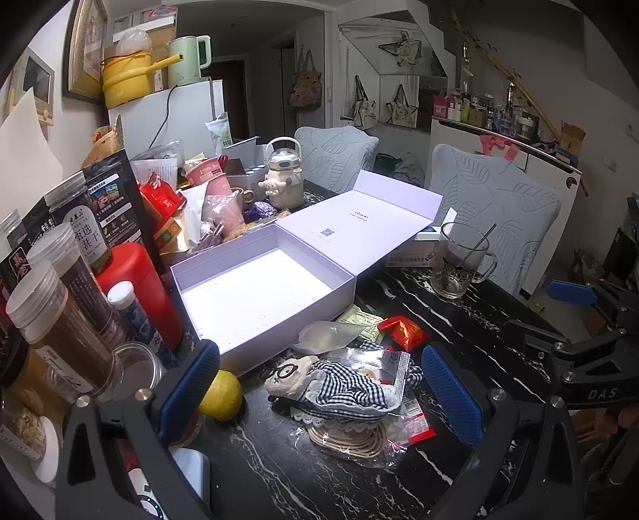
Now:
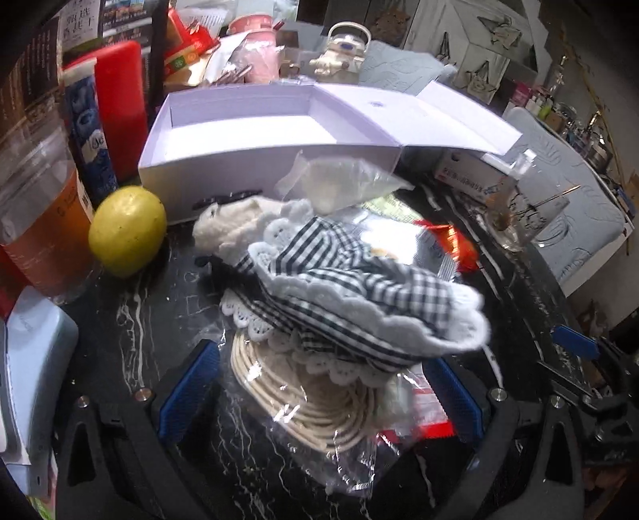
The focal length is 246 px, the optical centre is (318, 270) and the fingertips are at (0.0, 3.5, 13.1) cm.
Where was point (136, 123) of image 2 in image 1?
[166, 304]
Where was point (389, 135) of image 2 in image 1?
[345, 269]
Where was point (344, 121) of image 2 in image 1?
[309, 256]
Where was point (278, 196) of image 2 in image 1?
[298, 351]
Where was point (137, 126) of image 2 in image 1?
[167, 306]
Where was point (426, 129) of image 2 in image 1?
[369, 237]
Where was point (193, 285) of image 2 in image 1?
[269, 410]
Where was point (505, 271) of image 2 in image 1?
[455, 317]
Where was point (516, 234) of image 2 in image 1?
[457, 283]
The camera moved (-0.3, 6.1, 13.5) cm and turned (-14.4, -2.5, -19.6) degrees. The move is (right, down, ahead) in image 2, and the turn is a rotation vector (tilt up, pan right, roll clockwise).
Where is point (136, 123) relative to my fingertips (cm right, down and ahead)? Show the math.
In image 1: (166, 304)
Lens distortion: too large to triangulate
Depth by eye ≈ 16.7 cm
Right of the camera ≈ -18.9 cm
Down from the camera ≈ -15.2 cm
Offset = (right, down, depth) - fingertips = (-18.9, -15.2, 16.7) - (0.0, 3.5, 13.1) = (-18.9, -18.7, 3.6) cm
Is that point where the fingertips would close? no
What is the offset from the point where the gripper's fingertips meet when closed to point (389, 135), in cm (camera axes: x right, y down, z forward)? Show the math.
In image 1: (345, 269)
Lens distortion: too large to triangulate
Depth by eye ≈ 21.0 cm
Right of the camera ≈ 7.1 cm
Down from the camera ≈ -13.4 cm
Offset = (right, down, depth) - fingertips = (7.1, -13.4, 21.0) - (0.0, 3.5, 13.1) = (7.1, -16.9, 7.9) cm
Is that point where the fingertips would close? no
